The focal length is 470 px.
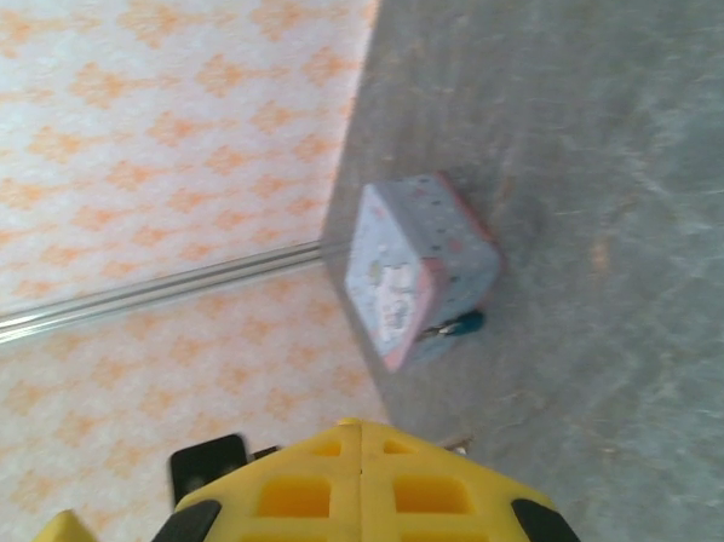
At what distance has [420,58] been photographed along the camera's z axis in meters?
0.442

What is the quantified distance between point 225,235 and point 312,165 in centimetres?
20.3

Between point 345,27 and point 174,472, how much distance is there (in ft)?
1.588

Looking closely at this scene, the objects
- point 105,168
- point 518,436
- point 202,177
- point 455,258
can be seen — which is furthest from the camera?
point 202,177

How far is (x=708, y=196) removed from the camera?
24.1 cm

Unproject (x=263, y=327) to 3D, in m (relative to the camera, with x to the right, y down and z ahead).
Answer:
(-0.180, 0.103, 0.865)

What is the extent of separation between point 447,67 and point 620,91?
6.87 inches

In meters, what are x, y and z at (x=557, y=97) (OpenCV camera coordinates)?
(0.130, -0.115, 0.311)

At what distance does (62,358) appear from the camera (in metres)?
0.772

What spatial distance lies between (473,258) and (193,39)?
359mm

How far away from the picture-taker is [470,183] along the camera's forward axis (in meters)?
0.422

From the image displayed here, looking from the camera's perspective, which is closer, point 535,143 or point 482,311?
point 535,143

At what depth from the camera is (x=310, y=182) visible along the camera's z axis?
76.4 centimetres

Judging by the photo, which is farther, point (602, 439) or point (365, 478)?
point (602, 439)

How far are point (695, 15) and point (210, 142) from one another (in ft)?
1.730

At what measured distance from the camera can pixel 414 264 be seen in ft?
1.295

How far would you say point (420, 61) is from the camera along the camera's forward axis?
44.4 centimetres

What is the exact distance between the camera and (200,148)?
613 mm

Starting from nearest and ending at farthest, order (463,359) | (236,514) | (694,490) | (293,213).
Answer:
(236,514), (694,490), (463,359), (293,213)

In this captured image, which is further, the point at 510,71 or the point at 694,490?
the point at 510,71

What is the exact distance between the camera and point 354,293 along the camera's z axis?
548 millimetres

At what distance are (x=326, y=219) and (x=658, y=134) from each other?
614 millimetres

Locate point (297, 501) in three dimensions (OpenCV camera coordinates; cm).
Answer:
(-1.0, 3.6, 7.4)
